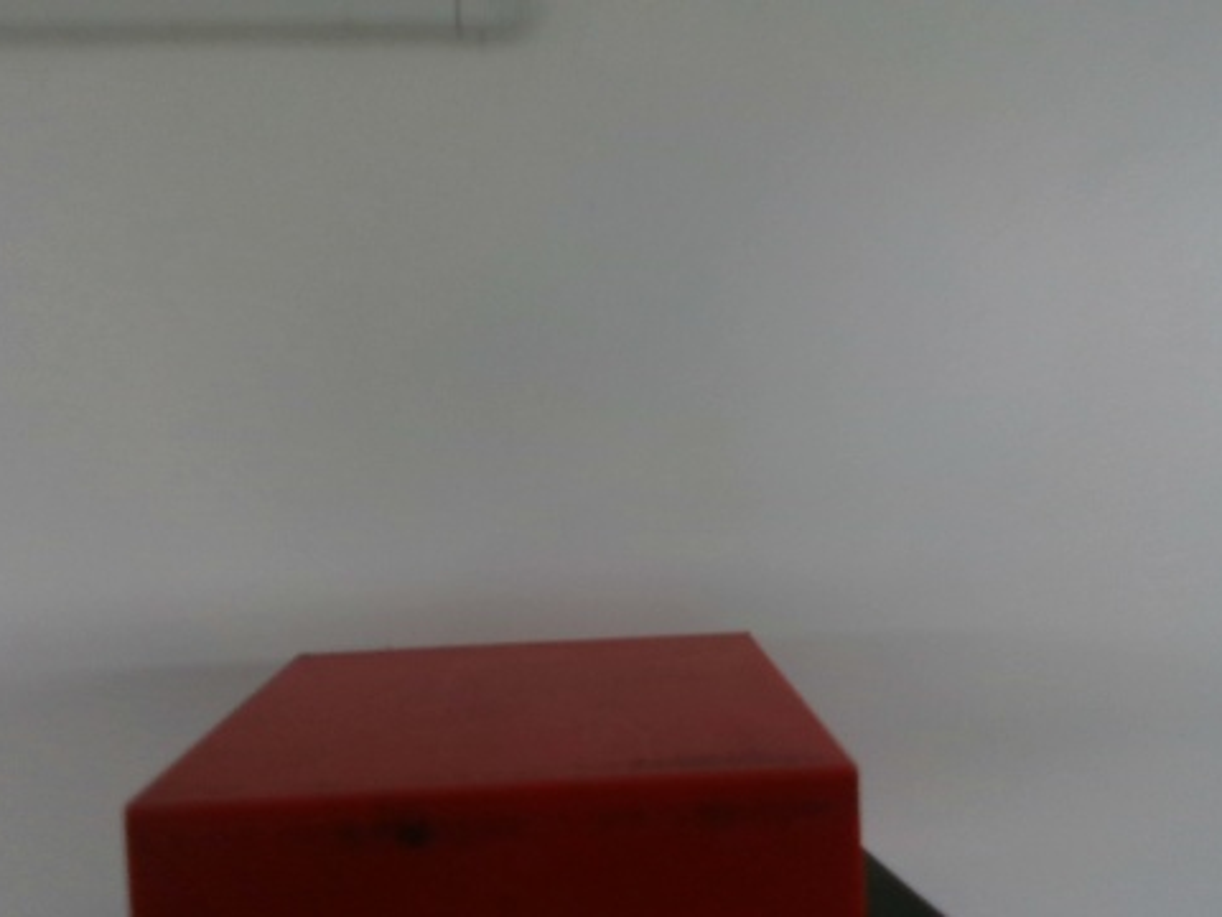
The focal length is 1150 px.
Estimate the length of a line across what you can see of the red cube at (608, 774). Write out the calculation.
True span ≈ 6.5 cm
Endpoints: (159, 774), (859, 774)
Span in the image = 859 - 159 = 700 px
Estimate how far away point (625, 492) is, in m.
0.154
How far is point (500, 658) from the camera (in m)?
0.149
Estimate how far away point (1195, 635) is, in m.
0.151
